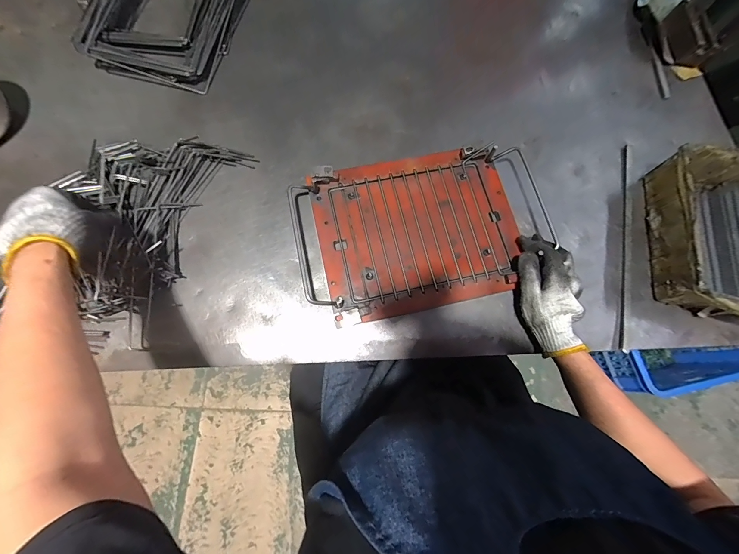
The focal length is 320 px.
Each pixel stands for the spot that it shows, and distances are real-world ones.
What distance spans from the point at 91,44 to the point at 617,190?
0.904 m

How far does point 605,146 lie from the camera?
0.557 m

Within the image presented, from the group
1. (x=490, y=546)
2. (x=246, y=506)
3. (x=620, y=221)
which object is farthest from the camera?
(x=246, y=506)

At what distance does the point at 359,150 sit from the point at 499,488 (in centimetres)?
48.2

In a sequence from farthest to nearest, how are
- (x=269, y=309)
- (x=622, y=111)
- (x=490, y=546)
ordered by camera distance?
(x=622, y=111), (x=269, y=309), (x=490, y=546)

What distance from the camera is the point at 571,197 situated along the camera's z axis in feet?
1.749

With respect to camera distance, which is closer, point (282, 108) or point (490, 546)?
point (490, 546)

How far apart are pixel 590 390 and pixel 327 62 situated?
26.51 inches

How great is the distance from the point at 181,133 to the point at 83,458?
1.586 feet

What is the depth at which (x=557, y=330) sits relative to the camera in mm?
412

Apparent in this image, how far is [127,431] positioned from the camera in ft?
3.346

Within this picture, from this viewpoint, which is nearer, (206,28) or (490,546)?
(490,546)

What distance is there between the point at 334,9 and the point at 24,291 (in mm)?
731

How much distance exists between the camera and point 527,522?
0.191m

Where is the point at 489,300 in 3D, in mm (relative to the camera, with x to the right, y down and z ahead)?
(176, 35, 468)

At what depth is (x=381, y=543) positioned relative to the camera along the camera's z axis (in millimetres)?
183

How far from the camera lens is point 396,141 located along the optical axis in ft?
1.787

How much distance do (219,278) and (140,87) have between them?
0.394 metres

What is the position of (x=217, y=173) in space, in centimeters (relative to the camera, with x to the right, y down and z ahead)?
(-24.0, -16.3, 50.4)

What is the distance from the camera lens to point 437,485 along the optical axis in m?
0.217

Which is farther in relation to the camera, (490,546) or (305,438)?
(305,438)

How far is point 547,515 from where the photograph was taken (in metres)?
0.195

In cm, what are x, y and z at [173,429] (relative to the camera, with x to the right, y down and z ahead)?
(-63.4, 49.6, 103.3)
